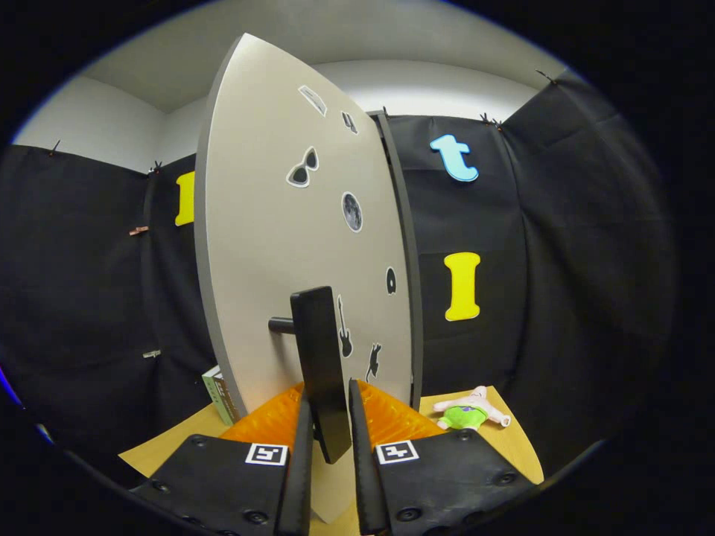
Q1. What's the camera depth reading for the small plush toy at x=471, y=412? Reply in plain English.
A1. The depth at the small plush toy at x=471, y=412 is 15.2 inches.

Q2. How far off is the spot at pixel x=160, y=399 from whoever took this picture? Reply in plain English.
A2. From where the picture was taken, the spot at pixel x=160, y=399 is about 26.5 inches away.

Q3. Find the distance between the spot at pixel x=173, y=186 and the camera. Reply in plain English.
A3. From where the picture was taken, the spot at pixel x=173, y=186 is about 32.6 inches away.

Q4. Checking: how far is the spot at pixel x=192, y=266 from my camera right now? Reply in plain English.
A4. From where the picture was taken, the spot at pixel x=192, y=266 is about 32.6 inches away.

